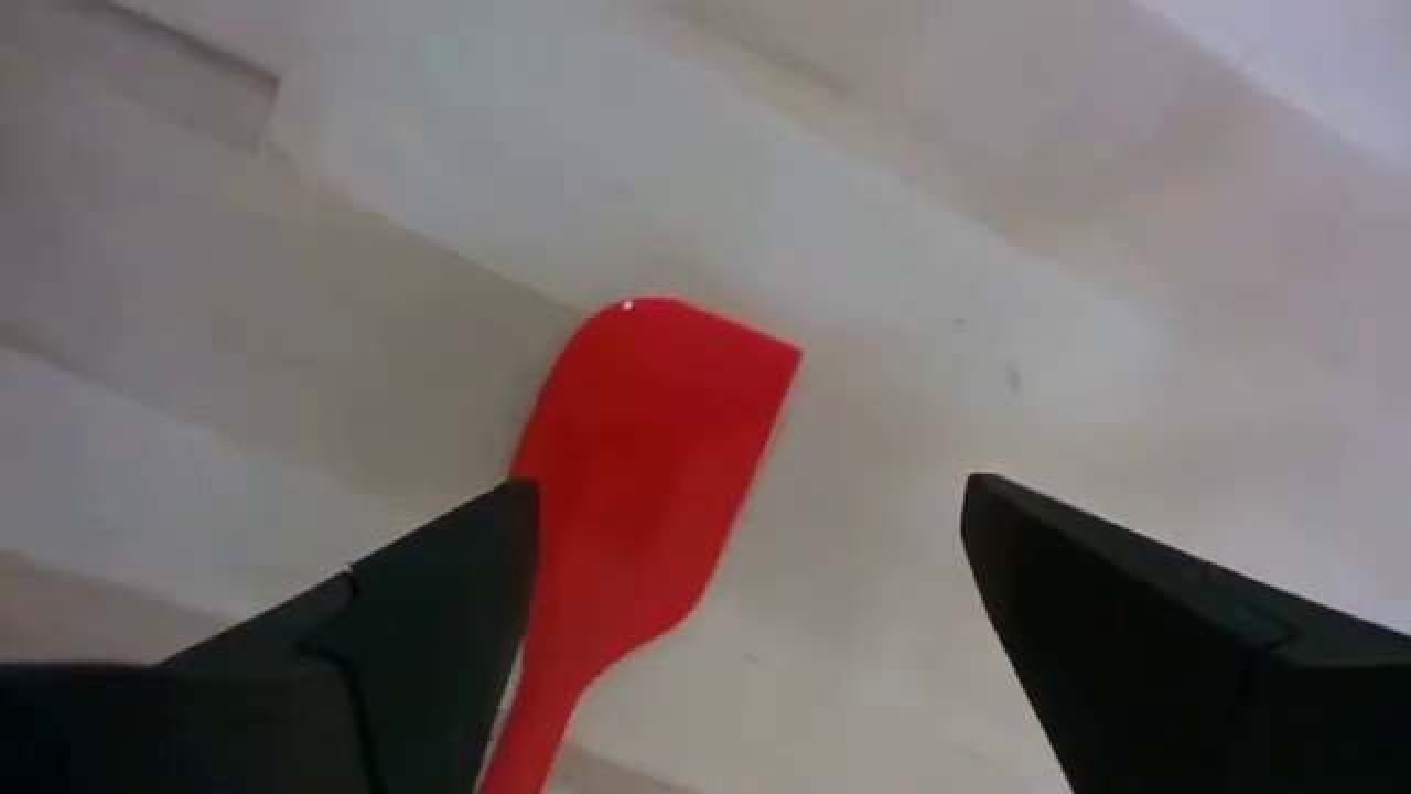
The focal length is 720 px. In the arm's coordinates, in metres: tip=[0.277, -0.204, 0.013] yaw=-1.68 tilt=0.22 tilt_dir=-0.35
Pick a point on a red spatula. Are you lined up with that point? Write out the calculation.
Red spatula: at (649, 428)
Spot straight below the gripper: (756, 481)
Offset right in the picture ≈ -0.019 m
Offset up in the picture ≈ 0.010 m
Picture right, in the arm's axes = (cos(yaw), sin(yaw)) = (cos(-1.68), sin(-1.68)) = (-0.109, -0.994)
Picture up, in the arm's axes = (-sin(yaw), cos(yaw)) = (0.994, -0.109)
Move = offset right × picture right + offset up × picture up = -0.019 × (-0.109, -0.994) + 0.010 × (0.994, -0.109) = (0.012, 0.018) m
New position = tip + move = (0.277, -0.204) + (0.012, 0.018) = (0.289, -0.186) m
Distance to move = √(0.012² + 0.018²) = 0.022 m
Lined up (within 0.02 m)? 0.022 ≥ 0.02, so no
